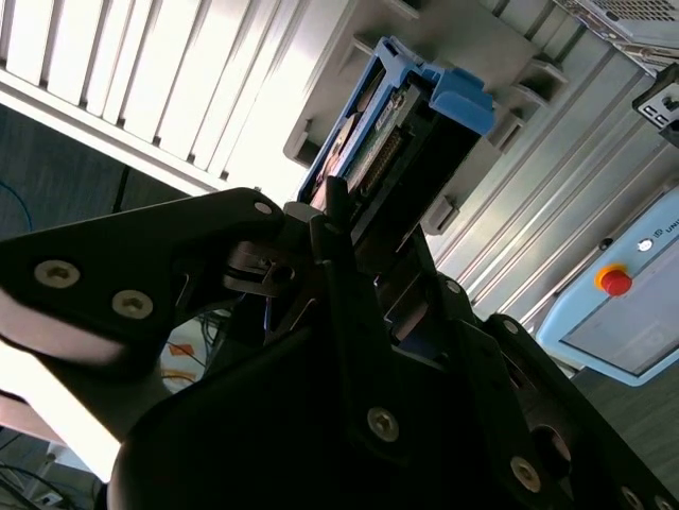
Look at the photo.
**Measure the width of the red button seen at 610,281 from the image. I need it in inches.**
roughly 1.1 inches

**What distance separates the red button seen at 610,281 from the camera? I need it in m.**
roughly 0.474 metres

